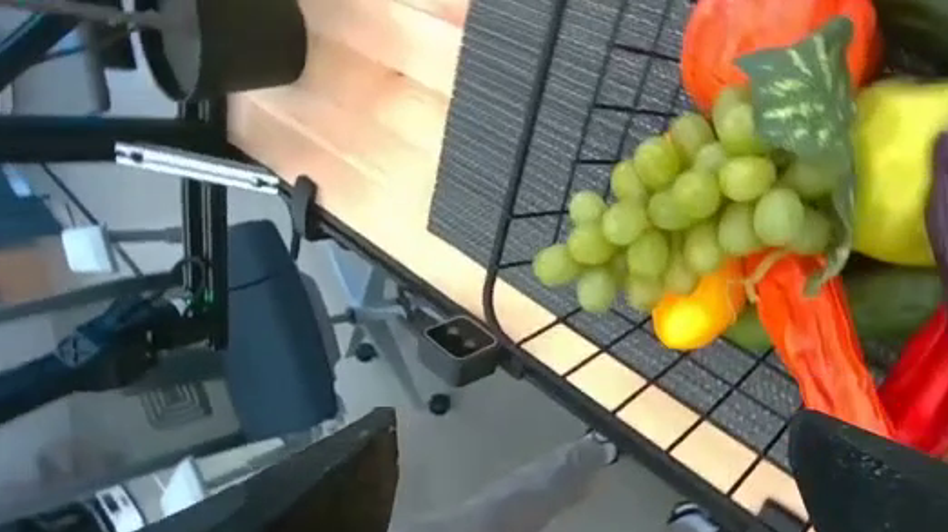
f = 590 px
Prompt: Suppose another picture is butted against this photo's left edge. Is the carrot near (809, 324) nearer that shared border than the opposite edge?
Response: no

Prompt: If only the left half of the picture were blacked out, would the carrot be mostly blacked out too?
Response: no

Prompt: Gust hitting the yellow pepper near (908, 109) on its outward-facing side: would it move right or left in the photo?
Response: left

